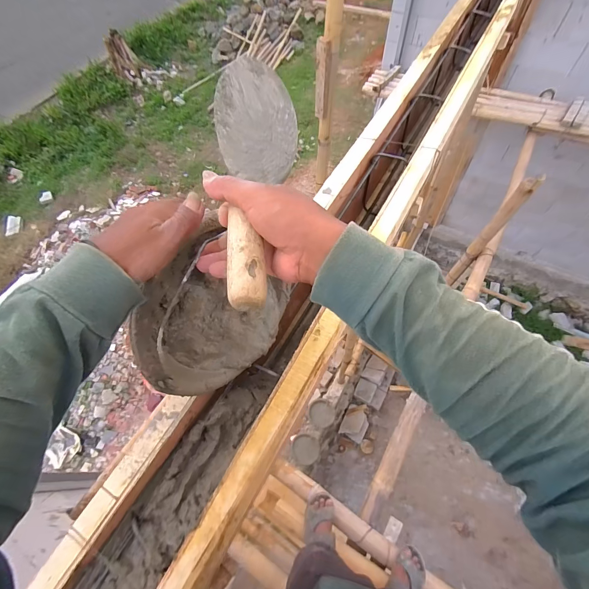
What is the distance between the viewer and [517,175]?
78.87 inches

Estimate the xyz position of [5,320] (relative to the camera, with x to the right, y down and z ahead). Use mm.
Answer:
(-197, 18, 213)

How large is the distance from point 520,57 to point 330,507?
2821 millimetres

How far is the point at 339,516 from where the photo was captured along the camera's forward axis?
3.799 ft

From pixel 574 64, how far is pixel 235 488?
113.33 inches

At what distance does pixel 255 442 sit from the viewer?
1.415 ft

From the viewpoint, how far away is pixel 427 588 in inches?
41.52

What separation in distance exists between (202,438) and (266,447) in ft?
0.439

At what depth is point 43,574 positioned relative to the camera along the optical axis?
14.86 inches

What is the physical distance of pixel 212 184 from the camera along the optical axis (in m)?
0.245

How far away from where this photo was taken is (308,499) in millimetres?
1190

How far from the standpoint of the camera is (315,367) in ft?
1.587

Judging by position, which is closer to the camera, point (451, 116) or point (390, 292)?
point (390, 292)

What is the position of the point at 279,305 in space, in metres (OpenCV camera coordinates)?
(-0.025, 0.019, 0.520)

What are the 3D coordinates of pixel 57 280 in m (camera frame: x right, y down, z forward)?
(-0.166, -0.010, 0.220)

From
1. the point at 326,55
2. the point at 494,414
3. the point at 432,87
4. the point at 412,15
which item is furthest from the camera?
the point at 412,15

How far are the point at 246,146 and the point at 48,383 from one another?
276mm

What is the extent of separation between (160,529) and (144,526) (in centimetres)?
2.4

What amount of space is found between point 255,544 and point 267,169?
1326 mm

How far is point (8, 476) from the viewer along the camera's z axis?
0.696 feet

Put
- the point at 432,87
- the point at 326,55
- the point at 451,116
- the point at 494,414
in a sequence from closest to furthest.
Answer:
the point at 494,414 → the point at 451,116 → the point at 432,87 → the point at 326,55

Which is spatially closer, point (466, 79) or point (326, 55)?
point (466, 79)
